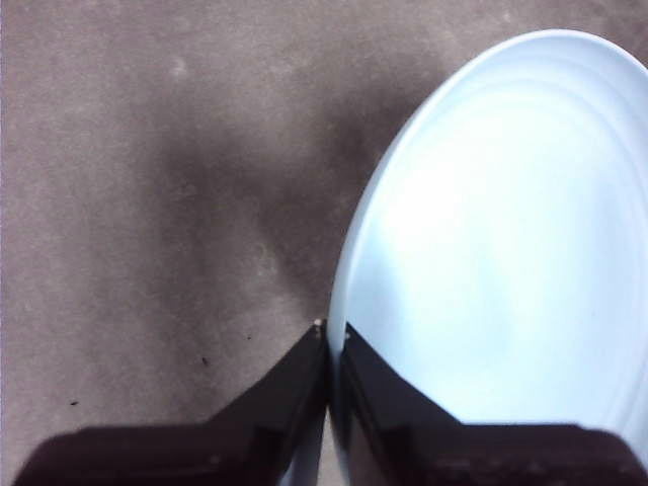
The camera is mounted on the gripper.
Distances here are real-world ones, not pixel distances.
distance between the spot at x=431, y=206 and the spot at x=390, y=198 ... 0.7 inches.
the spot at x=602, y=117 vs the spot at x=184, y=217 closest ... The spot at x=602, y=117.
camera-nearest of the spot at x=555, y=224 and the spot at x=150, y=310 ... The spot at x=555, y=224.
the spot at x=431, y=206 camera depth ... 6.4 inches.
